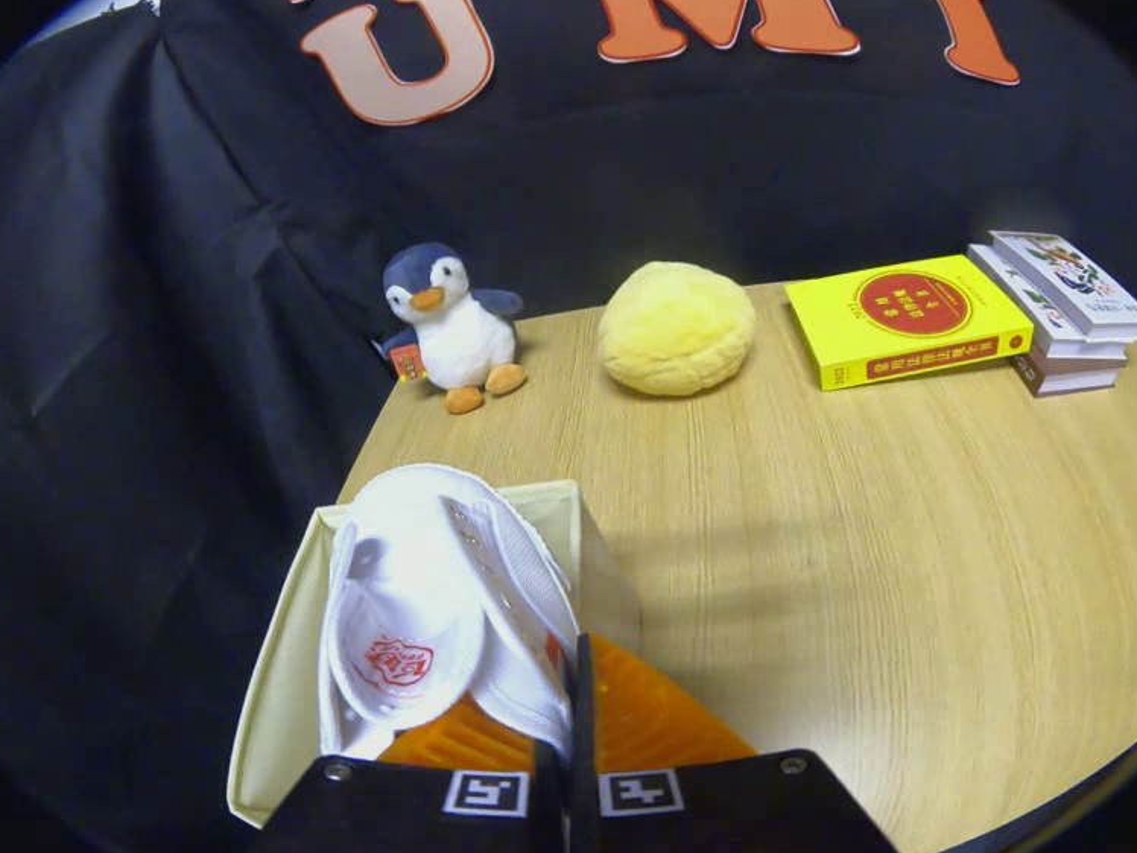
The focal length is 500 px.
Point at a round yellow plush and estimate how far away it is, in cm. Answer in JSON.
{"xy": [675, 327], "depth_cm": 45.9}
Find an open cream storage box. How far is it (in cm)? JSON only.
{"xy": [277, 692], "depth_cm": 20.7}
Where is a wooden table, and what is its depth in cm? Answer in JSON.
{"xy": [882, 570], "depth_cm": 32.1}
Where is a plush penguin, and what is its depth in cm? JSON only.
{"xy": [453, 327], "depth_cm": 56.7}
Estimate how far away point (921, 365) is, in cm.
41.5
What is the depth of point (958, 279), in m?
0.43
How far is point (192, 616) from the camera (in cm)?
64.3
